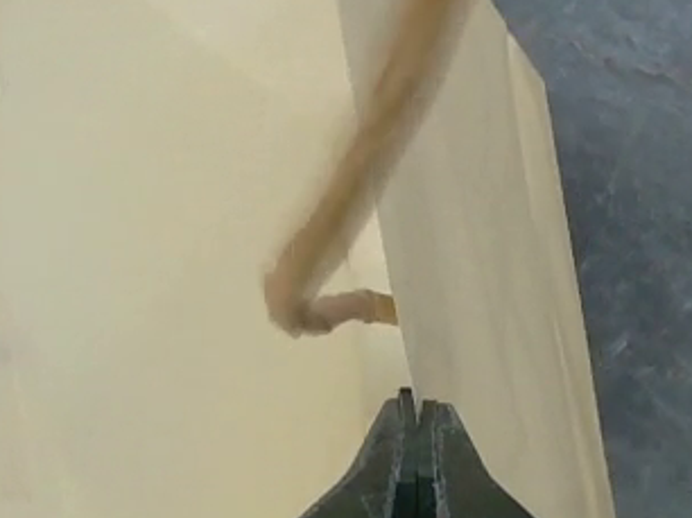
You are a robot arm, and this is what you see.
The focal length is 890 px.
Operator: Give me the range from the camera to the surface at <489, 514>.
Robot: 9.2cm
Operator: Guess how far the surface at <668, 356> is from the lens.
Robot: 41.9cm
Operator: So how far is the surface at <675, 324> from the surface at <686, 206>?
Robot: 6.2cm
